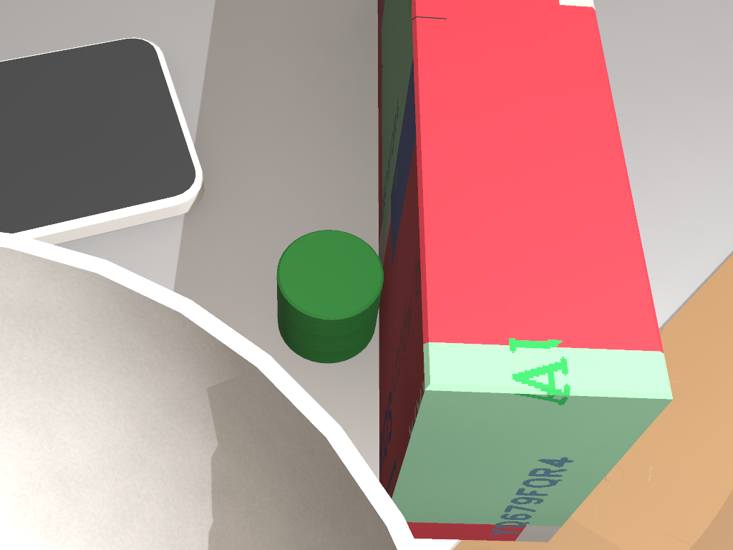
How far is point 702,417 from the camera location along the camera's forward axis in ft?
0.769

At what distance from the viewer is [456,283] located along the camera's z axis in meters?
0.151

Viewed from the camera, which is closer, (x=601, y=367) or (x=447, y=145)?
(x=601, y=367)

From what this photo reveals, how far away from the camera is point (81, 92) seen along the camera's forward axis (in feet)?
0.887

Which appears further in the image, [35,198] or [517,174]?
[35,198]

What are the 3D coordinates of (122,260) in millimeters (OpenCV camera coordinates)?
(-69, -4, 249)

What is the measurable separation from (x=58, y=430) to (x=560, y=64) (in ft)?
0.421

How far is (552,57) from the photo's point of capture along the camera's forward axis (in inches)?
7.22

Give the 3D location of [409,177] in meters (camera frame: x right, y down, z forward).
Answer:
(0.009, -0.020, 0.180)

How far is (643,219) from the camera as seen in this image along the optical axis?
271 millimetres

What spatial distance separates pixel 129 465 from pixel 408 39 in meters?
0.108

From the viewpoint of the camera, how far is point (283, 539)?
0.535 ft

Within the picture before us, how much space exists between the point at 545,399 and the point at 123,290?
7.4 cm

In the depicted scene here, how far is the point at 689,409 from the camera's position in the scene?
0.772 ft

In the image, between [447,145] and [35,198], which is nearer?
[447,145]

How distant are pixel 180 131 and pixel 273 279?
0.056m

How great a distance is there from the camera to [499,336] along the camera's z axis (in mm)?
146
